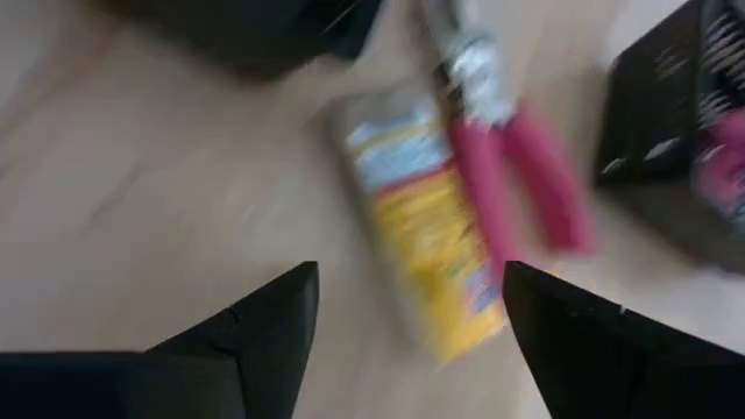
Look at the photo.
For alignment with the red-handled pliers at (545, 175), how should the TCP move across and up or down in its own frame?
Right: 62 millimetres, up: 12 millimetres
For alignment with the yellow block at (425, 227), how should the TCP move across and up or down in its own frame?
Right: 6 millimetres, up: 6 millimetres
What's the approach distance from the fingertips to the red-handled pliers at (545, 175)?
64 millimetres
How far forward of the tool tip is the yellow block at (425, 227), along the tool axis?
21 millimetres
